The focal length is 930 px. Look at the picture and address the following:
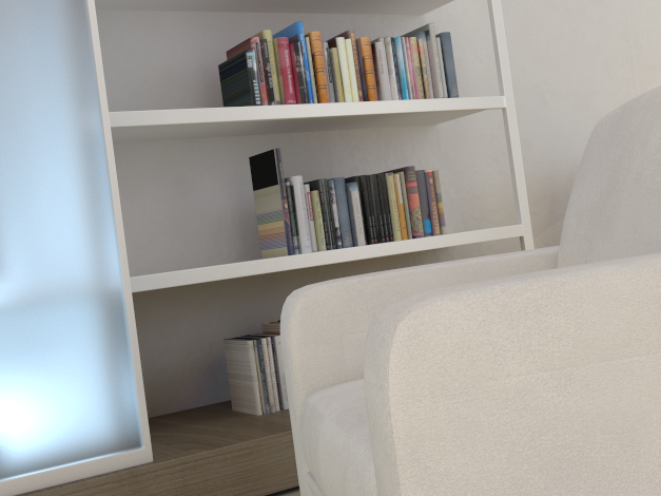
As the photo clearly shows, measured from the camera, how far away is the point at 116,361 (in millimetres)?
2333

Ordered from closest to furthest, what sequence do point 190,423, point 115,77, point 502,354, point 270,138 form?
point 502,354 < point 190,423 < point 115,77 < point 270,138

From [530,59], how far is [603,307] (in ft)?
10.1

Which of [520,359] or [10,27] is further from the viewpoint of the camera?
[10,27]

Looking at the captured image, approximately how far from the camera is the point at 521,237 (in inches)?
132

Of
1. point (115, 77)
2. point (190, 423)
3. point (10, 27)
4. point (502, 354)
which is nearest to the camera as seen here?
point (502, 354)

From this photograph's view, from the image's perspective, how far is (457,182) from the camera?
379 cm

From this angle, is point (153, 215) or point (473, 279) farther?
point (153, 215)

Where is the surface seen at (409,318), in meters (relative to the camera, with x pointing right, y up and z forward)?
(0.09, -0.08, 1.09)

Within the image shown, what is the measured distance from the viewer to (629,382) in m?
1.14

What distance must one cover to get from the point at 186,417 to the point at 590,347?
80.7 inches

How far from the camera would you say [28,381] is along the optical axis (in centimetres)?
222

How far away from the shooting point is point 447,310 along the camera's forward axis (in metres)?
1.10

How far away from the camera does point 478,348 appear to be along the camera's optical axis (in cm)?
110

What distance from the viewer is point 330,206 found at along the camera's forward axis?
3.03m

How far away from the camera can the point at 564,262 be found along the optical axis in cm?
188

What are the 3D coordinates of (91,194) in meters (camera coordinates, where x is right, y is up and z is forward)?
(-0.60, 0.13, 2.33)

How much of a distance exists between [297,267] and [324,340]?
1015 mm

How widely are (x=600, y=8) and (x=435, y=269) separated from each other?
2828mm

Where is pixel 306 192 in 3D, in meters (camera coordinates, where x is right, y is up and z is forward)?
(-0.08, 0.18, 2.99)

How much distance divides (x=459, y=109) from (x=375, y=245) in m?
0.60

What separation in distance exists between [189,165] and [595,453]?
7.48 ft
